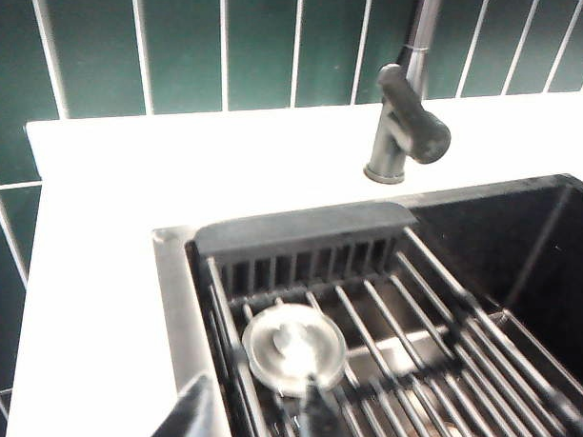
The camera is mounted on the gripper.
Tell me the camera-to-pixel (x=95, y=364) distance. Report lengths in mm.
266mm
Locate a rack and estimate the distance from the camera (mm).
(x=397, y=341), 397mm
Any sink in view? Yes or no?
yes
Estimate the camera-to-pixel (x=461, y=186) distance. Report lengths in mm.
491mm
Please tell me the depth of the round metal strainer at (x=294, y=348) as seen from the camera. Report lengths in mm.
349mm
